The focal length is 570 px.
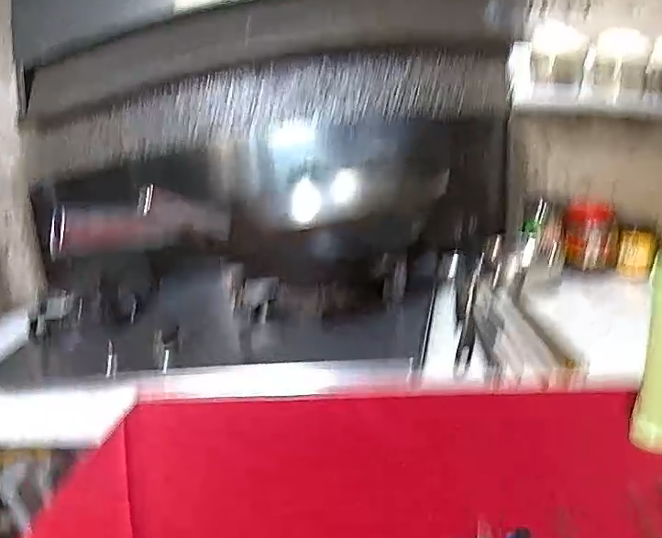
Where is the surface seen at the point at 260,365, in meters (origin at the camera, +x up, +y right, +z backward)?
(-0.101, -0.078, -0.612)

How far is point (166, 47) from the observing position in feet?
2.974

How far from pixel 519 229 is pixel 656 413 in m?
0.534

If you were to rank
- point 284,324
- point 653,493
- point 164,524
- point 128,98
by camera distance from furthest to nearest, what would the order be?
point 128,98 → point 284,324 → point 164,524 → point 653,493

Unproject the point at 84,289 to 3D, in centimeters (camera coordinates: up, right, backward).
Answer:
(-1.1, -51.0, -109.2)

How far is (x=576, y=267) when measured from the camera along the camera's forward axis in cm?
82.7

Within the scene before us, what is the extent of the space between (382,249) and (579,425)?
346 millimetres

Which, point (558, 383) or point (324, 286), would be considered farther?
point (324, 286)

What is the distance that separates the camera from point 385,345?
61.5 centimetres

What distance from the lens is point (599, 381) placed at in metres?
0.491

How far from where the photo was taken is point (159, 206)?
555 millimetres

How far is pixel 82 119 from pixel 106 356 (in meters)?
0.536

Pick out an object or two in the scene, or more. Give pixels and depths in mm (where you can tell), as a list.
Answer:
- red tablecloth (303, 536): 345 mm
- wok (339, 206)

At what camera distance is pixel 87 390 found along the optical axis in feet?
2.064

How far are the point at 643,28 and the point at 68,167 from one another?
104.3cm

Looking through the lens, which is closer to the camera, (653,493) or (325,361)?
(653,493)

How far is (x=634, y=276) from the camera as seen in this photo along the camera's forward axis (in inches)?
31.66

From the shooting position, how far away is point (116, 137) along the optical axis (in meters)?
1.004
